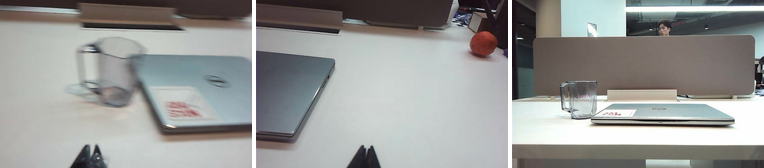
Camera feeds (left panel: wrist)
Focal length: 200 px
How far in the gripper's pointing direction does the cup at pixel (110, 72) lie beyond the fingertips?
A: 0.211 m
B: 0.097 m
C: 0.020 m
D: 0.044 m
A
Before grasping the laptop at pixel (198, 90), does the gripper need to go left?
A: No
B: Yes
A
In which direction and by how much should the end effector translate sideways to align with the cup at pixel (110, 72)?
0.005 m to the right
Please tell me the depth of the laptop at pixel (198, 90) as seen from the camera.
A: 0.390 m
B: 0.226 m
A
